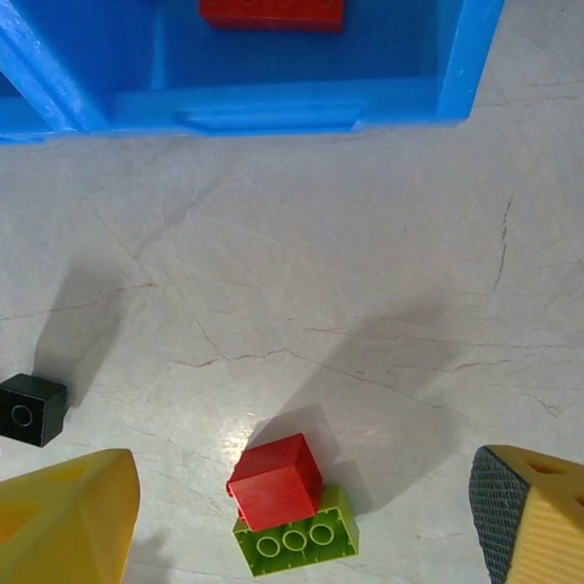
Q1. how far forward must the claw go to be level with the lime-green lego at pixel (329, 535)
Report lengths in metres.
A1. About 0.110 metres along the axis.

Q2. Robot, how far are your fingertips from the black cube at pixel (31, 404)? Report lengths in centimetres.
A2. I estimate 23.2 centimetres.

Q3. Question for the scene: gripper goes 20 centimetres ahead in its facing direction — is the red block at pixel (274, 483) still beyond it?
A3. no

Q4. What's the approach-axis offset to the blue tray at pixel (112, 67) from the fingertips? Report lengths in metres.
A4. That'd be 0.147 metres.

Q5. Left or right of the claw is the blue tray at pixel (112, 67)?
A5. Left.

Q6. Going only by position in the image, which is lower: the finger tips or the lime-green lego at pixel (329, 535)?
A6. The lime-green lego at pixel (329, 535) is lower in the image.

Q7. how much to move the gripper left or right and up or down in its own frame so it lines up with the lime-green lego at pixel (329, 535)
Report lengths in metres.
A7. Shift 0.016 metres right and 0.165 metres down.

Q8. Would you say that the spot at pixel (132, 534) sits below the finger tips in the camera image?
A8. Yes.

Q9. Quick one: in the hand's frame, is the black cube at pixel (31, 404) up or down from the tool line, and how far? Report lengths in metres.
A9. It's 0.101 metres down.

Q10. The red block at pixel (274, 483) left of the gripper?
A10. yes

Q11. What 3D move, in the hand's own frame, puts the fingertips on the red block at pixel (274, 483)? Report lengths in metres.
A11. Shift 0.014 metres left, 0.124 metres down and 0.110 metres forward.

